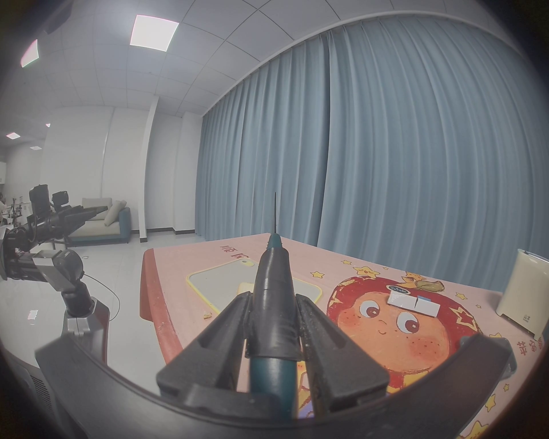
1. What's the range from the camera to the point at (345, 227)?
The point at (345, 227) sits about 99 centimetres away.
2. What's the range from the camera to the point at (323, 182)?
The point at (323, 182) sits about 109 centimetres away.
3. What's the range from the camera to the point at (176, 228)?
The point at (176, 228) sits about 304 centimetres away.
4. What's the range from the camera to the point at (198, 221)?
The point at (198, 221) sits about 312 centimetres away.
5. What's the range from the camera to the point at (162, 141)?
The point at (162, 141) sits about 271 centimetres away.
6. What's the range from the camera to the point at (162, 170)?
The point at (162, 170) sits about 283 centimetres away.
